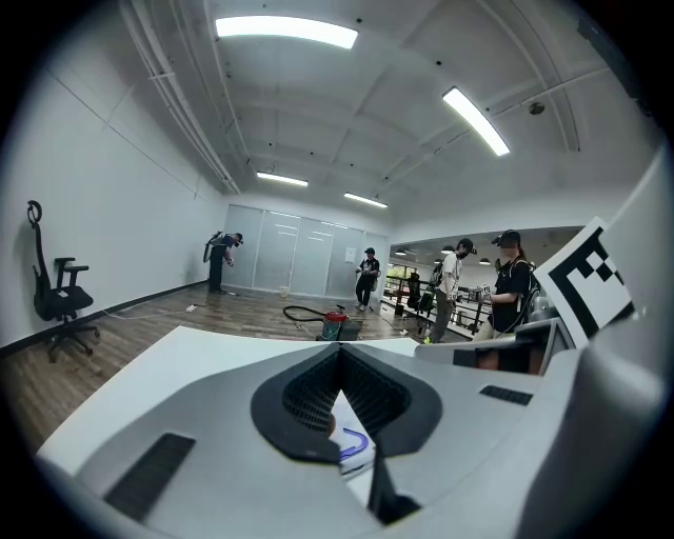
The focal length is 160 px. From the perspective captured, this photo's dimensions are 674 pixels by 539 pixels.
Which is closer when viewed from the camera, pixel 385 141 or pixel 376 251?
pixel 385 141

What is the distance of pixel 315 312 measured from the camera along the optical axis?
3087 mm

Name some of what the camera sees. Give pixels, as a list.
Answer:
- pack (352, 447)

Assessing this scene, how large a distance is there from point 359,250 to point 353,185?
199.9cm

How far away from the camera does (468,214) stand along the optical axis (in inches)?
104.57

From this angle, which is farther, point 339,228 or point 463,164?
point 339,228

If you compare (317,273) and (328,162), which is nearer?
(328,162)

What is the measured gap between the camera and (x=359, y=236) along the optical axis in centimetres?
500.9

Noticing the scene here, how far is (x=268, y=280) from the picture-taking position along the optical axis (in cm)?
424.4

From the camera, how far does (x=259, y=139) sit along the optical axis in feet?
9.525

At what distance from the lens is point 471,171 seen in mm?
2560

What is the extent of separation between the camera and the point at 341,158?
136.52 inches

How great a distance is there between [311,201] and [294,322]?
3.594 m

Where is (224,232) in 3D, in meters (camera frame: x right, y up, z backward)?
(-3.173, 1.015, -3.903)

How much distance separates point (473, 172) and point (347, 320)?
3.984m

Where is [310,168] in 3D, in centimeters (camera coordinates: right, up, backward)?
(-72.9, 268.3, -386.8)

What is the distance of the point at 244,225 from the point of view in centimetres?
406.4

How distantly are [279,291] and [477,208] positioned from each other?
4.978 m
